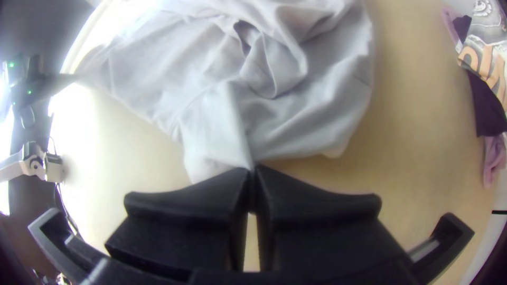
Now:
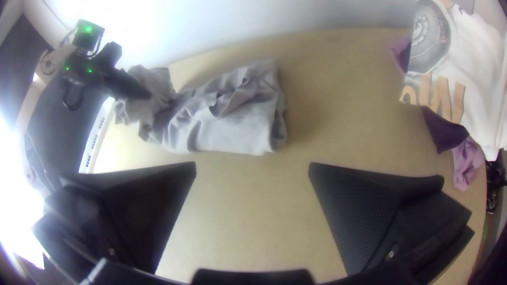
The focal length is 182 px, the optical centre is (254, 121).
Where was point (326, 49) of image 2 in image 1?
out of view
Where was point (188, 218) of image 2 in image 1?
[155, 142]
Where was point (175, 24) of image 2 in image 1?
out of view
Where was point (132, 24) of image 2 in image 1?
out of view
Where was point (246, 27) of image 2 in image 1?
out of view
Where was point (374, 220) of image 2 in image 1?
on the gripper
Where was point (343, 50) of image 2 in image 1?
out of view
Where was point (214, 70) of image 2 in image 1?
out of view
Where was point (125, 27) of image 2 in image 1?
out of view
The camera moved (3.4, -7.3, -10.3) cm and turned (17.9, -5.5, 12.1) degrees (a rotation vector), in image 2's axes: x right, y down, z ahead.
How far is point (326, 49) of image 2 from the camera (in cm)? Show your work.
Same point in image 1: out of view, so can't triangulate
Depth ≈ 34.9 cm
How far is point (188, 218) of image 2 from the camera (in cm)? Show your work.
Same point in image 1: (155, 142)
Lens distortion: too large to triangulate
Depth ≈ 28.8 cm
